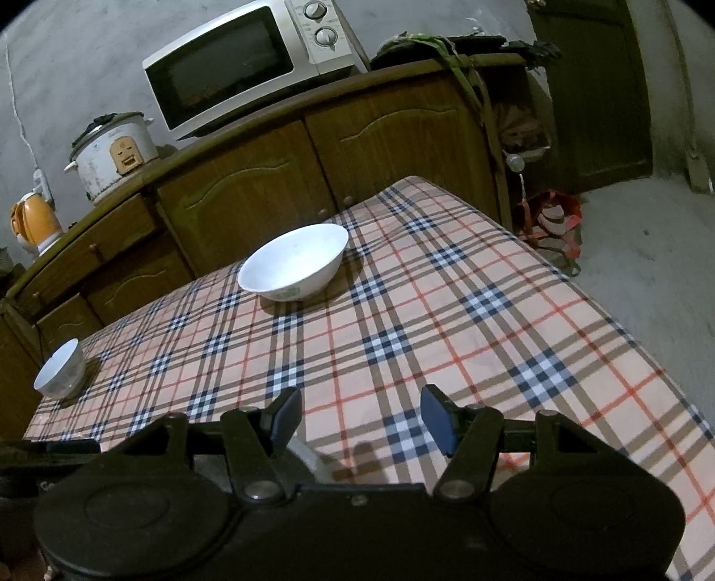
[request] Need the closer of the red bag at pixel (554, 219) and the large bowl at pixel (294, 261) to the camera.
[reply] the large bowl
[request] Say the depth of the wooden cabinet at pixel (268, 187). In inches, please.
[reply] 25.9 inches
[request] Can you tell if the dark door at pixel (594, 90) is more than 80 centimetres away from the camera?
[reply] yes
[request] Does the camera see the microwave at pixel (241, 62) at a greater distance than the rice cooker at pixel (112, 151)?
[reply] no
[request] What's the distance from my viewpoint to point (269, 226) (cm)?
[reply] 70.6 centimetres
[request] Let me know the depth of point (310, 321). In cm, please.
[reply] 37.2 centimetres
